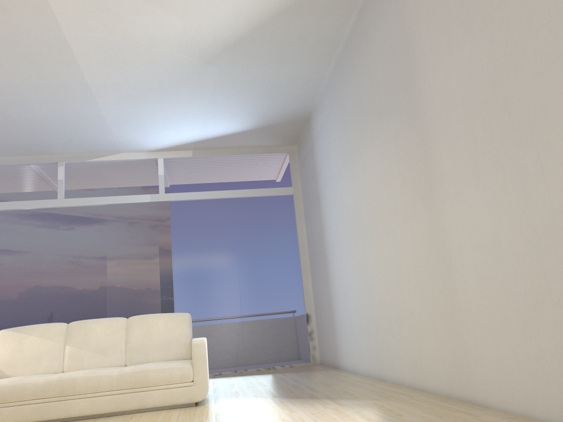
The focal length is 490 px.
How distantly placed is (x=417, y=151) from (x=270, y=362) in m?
4.79

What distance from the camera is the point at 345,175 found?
5.60 meters

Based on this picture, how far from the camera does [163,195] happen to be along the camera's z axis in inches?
308

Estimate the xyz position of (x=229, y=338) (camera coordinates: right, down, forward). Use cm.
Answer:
(-79, 194, 744)

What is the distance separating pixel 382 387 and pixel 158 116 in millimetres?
4565

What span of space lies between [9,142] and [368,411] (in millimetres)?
6385

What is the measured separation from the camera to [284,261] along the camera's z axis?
7.86m

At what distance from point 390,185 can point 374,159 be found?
45cm

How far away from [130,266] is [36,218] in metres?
6.00

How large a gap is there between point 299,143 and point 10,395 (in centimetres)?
542

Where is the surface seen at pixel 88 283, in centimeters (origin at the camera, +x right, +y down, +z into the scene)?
(-504, 191, 1275)

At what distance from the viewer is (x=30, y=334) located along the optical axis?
476 cm

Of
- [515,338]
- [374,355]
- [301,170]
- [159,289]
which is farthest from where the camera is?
[301,170]

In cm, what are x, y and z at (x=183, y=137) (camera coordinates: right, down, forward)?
(-151, -113, 752)

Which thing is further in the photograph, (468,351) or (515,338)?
(468,351)

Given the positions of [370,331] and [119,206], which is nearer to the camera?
[370,331]

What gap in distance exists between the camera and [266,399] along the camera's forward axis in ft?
13.9

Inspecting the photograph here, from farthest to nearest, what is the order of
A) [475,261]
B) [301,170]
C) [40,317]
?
[40,317] > [301,170] > [475,261]

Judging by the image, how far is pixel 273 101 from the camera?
663 centimetres

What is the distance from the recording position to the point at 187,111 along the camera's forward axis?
262 inches

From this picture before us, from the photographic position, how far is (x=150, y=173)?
873 centimetres

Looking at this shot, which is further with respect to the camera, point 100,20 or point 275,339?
point 275,339

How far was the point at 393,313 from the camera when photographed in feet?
14.4
